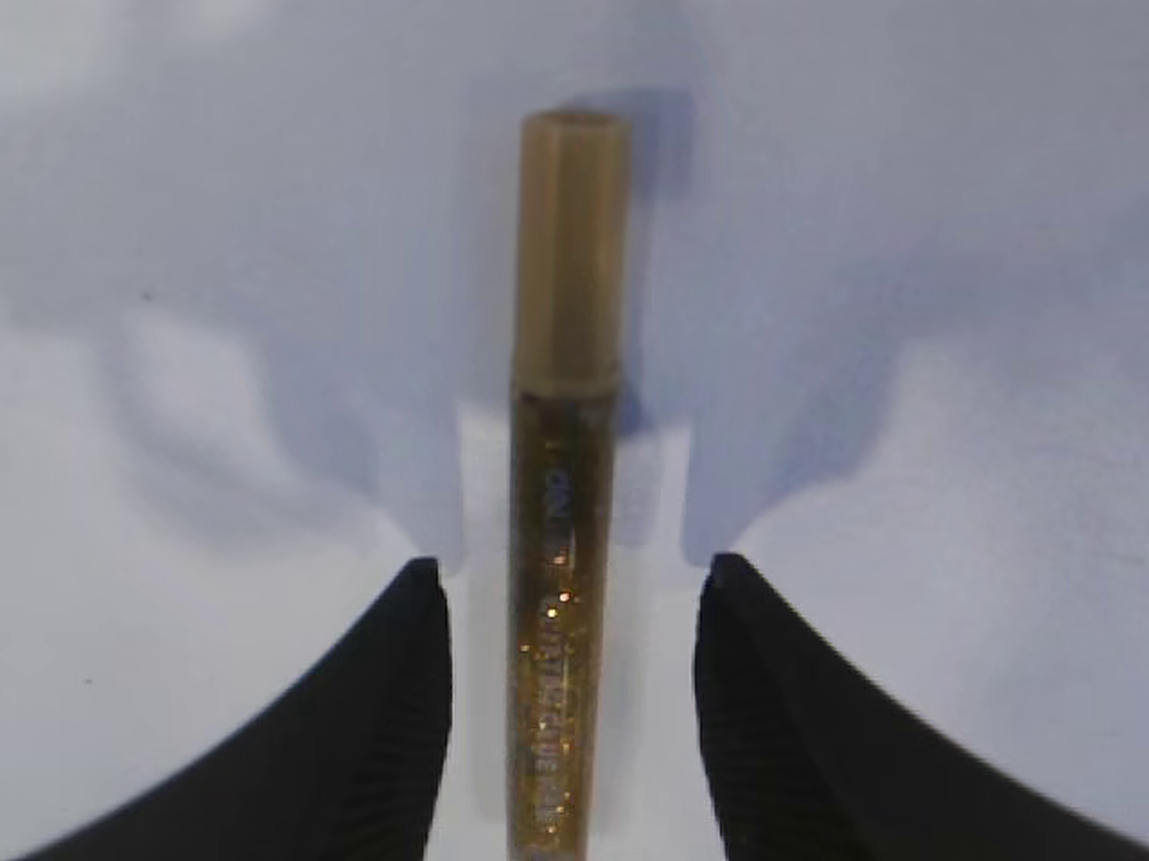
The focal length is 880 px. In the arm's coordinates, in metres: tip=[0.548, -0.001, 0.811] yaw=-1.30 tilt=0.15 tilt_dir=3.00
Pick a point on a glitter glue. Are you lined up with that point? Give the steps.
Glitter glue: pixel (561, 540)
Going straight down, the gripper lands at: (570, 568)
Error right in the picture: about -0.002 m
Error up in the picture: about 0.005 m
Picture right, in the arm's axes = (cos(yaw), sin(yaw)) = (cos(-1.30), sin(-1.30)) = (0.267, -0.964)
Picture up, in the arm's axes = (-sin(yaw), cos(yaw)) = (0.964, 0.267)
Move = error right * picture right + error up * picture up = -0.002 * (0.267, -0.964) + 0.005 * (0.964, 0.267) = (0.004, 0.003) m
Target = tip + move = (0.548, -0.001) + (0.004, 0.003) = (0.552, 0.002) m
Distance to move = sqrt(0.004^2 + 0.003^2) = 0.005 m
Lined up (within 0.02 m)? 0.005 < 0.02, so yes
